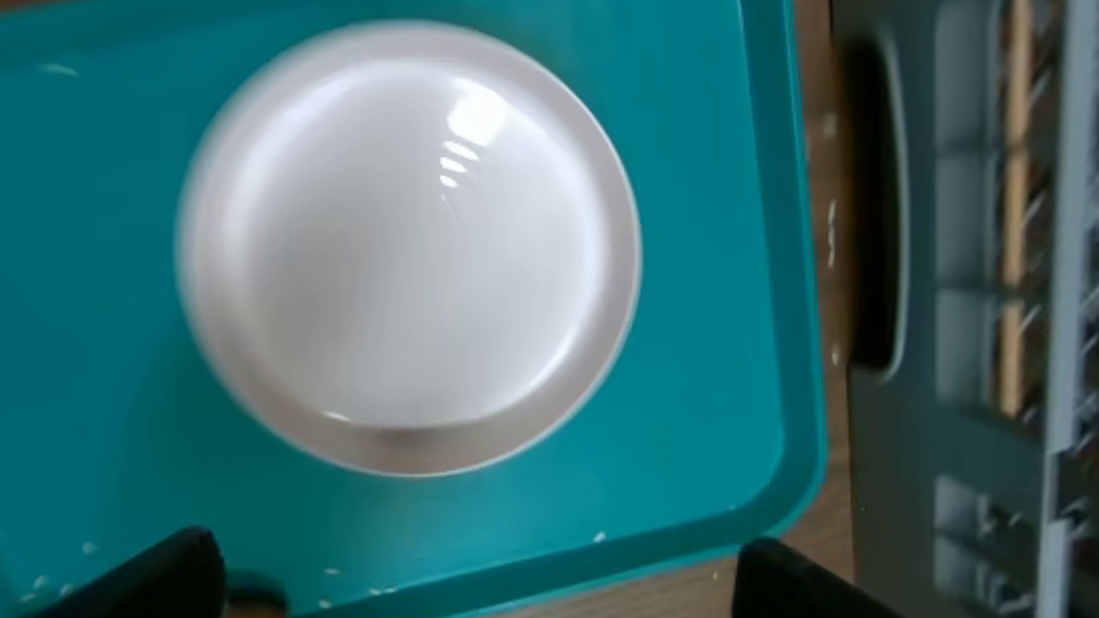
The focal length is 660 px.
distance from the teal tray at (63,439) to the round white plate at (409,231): 184mm
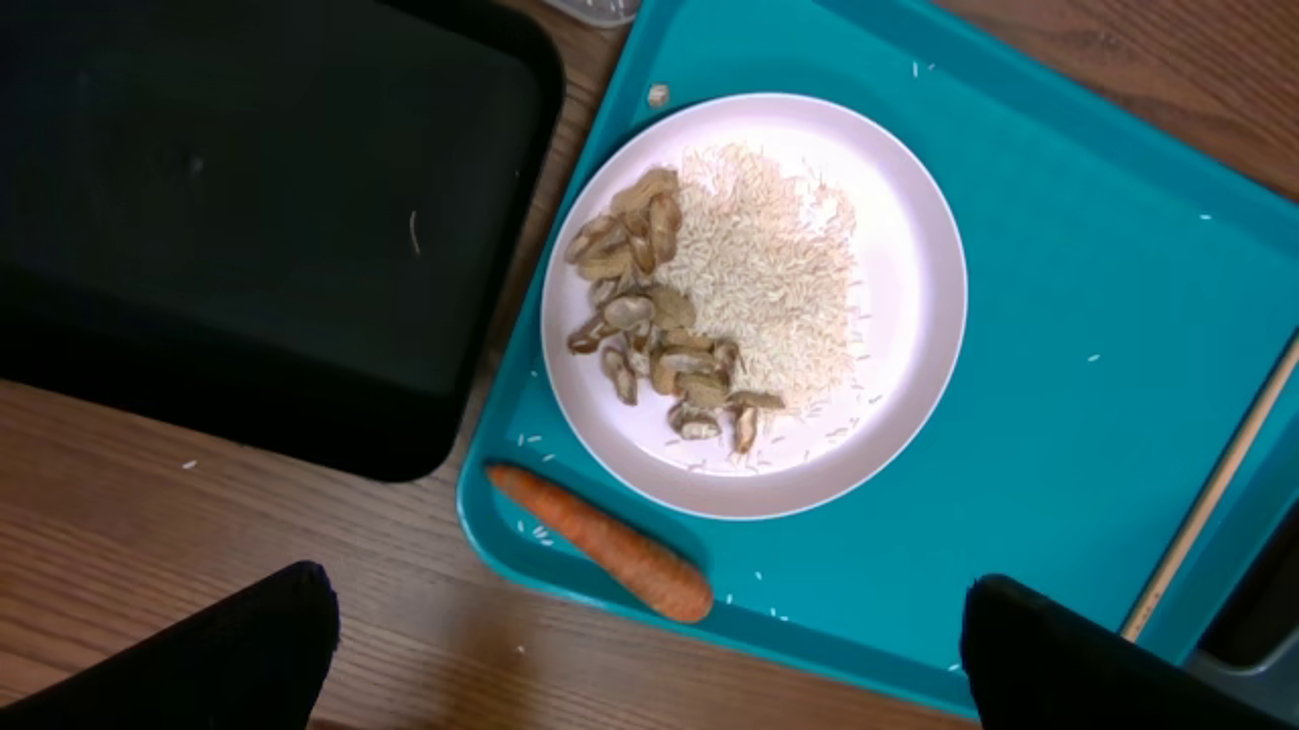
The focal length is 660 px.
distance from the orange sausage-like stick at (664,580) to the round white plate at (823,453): 98mm
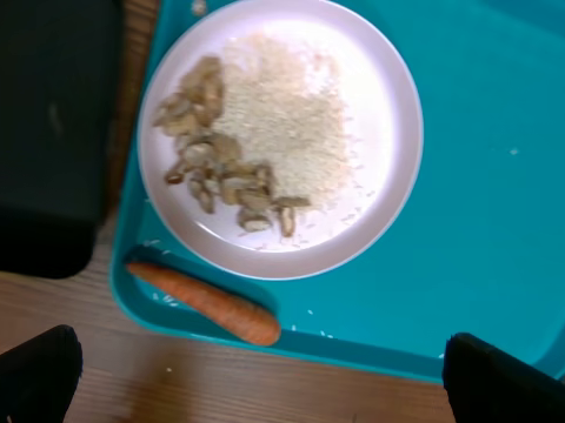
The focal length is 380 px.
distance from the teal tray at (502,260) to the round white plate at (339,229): 149mm
